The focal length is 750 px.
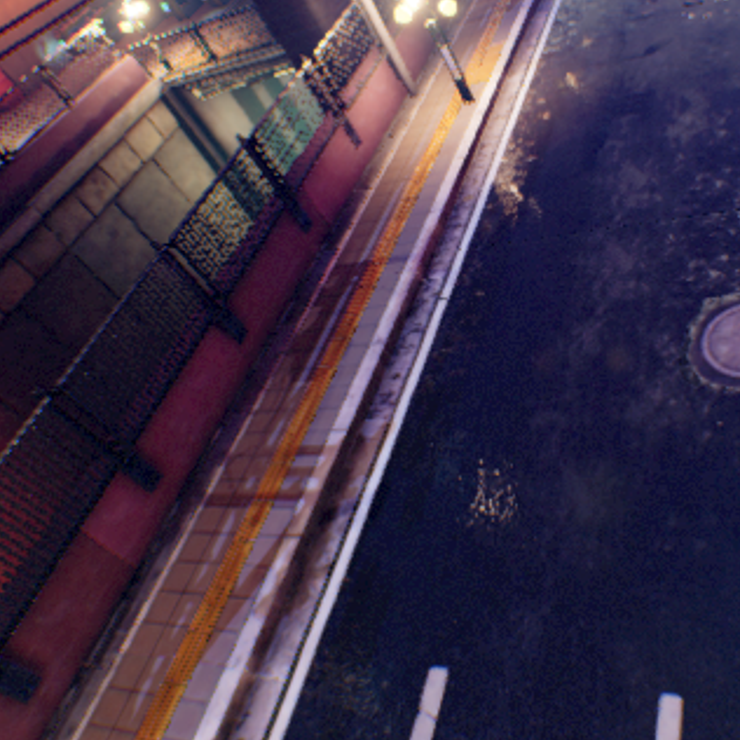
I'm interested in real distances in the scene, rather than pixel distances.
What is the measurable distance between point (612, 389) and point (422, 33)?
10.8m

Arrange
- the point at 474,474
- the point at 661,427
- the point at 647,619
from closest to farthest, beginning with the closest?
the point at 647,619 < the point at 661,427 < the point at 474,474

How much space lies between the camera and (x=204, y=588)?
902 cm

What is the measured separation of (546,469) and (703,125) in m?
6.02

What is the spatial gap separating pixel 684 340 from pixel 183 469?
6.39 meters

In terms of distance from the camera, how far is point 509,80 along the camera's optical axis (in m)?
13.9

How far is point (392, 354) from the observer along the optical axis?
33.7 ft

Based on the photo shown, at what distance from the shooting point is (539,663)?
6652 mm

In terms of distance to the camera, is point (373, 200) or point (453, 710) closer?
point (453, 710)

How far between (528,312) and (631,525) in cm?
340

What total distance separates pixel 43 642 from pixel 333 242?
6.66m

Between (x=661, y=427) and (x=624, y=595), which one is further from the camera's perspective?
(x=661, y=427)

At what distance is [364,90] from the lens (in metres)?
13.4

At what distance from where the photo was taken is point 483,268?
1053 centimetres

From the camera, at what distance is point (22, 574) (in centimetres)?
907

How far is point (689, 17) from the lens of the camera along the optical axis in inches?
482

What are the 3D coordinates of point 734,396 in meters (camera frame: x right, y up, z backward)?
(3.72, -0.28, -7.16)

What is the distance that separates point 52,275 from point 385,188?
11389 mm

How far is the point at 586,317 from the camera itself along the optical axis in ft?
29.2

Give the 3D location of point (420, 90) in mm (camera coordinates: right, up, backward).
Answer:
(1086, 5782, -14922)

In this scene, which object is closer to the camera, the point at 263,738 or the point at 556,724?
the point at 556,724

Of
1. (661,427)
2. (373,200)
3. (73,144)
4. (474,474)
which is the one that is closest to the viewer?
(661,427)

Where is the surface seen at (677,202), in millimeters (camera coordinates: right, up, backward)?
(4167, 2260, -9348)
